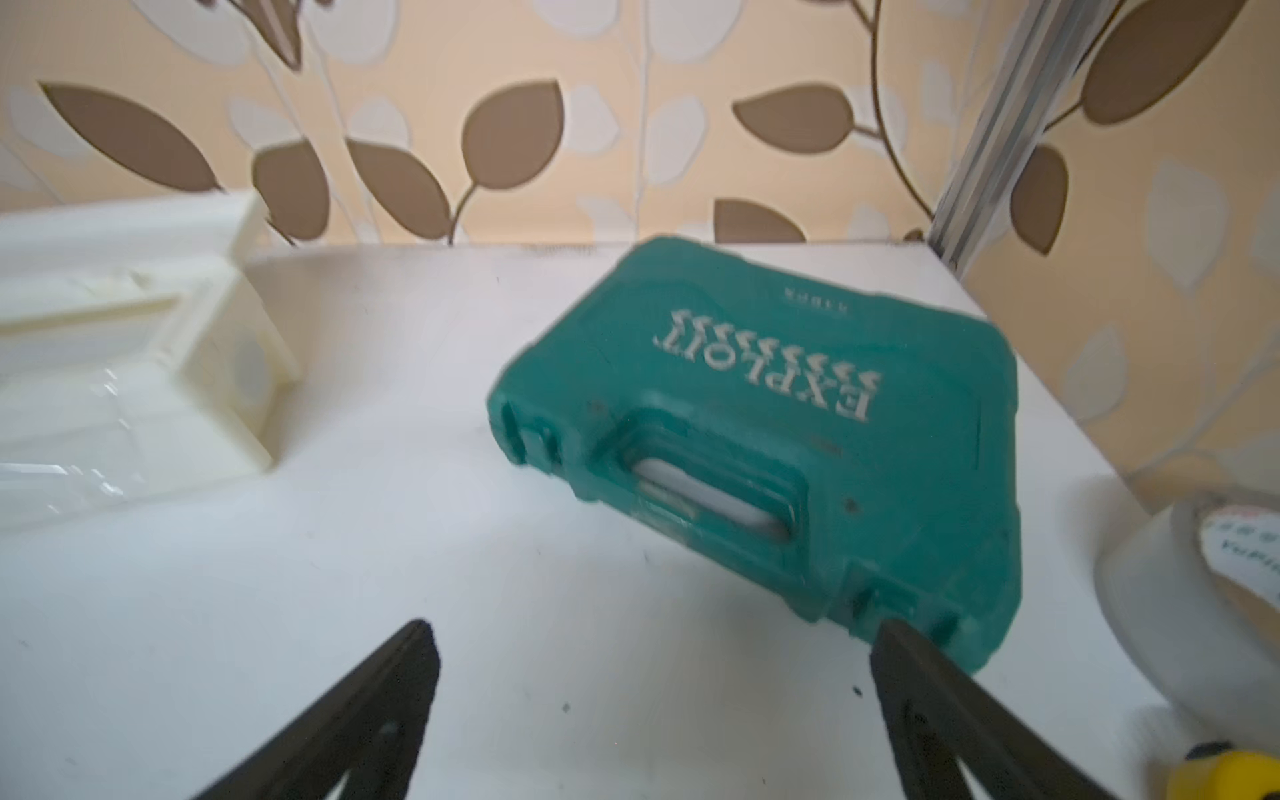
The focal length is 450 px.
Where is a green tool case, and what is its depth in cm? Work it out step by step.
Position in the image: (833, 401)
Edge pixels: (514, 359), (1016, 507)
Apparent size = sqrt((1016 - 514)^2 + (507 - 359)^2) = 523 px
True size ≈ 23.6 cm
Distance = focal length * true size / apparent size = 450 * 23.6 / 523 = 20.3 cm
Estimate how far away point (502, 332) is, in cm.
34.4
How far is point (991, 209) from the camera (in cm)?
36.5
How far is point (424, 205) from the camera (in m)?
0.44
